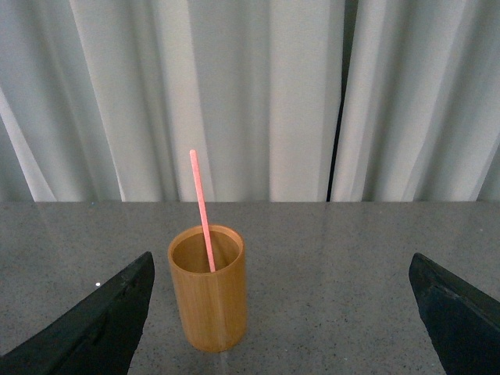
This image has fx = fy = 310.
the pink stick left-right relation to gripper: left
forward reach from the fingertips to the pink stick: 0.248 m
